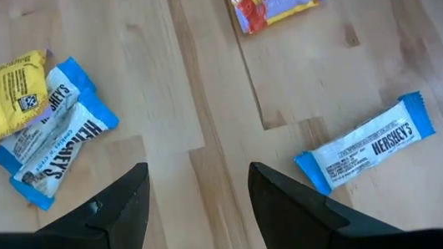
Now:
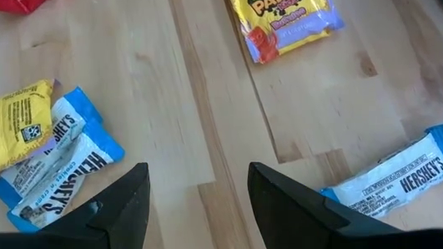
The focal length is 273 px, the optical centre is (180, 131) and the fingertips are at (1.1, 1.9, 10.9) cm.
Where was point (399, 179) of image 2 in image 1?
[371, 143]
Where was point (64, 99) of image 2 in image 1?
[58, 69]
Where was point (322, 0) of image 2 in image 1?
out of view
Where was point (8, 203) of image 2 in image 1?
[10, 169]
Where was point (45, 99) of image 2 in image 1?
[39, 69]
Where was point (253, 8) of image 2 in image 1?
out of view
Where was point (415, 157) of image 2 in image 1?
[386, 123]
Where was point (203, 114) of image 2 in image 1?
[193, 84]
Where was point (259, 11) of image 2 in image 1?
out of view
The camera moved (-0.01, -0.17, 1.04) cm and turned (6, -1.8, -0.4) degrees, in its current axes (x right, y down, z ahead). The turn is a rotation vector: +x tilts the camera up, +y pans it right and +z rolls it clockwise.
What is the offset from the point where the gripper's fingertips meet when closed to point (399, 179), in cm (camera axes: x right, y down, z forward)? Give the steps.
Match in image 1: (371, 143)
Lens distortion: small
With the camera's turn undone = (371, 143) rotated by (-6, 1.8, 0.4) degrees = (386, 174)
Shift in x = 386 - 399 = -13 px
Pixels from centre = 386 - 180 = 206 px
Depth = (focal length * move right - pixels from centre * move ahead) / shift = (273 * (-0.01) - 206 * 1.04) / (-13) = (-2.73 - 214.24) / (-13) = -216.97 / (-13) = 16.7 cm
Right of the camera ≈ 13.6 cm
Down from the camera ≈ 3.0 cm
Offset = (right, down, depth) - fingertips = (13.6, 3.0, 16.7) - (1.1, 1.9, 10.9) = (12.5, 1.1, 5.8) cm
Between the fingers? no
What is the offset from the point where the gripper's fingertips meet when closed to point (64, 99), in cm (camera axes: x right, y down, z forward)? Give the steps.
Match in image 1: (58, 69)
Lens distortion: small
With the camera's turn undone = (58, 69) rotated by (-6, 1.8, 0.4) degrees = (71, 98)
Shift in x = 71 - 64 = 7 px, too small to triangulate
Depth by eye ≈ 19.0 cm
Right of the camera = (x - centre x) * depth / focal length = (64 - 180) * 19.0 / 273 = -8.1 cm
Down from the camera = (y - centre y) * depth / focal length = (99 - 131) * 19.0 / 273 = -2.2 cm
Offset = (right, down, depth) - fingertips = (-8.1, -2.2, 19.0) - (1.1, 1.9, 10.9) = (-9.2, -4.1, 8.1) cm
Between the fingers? no
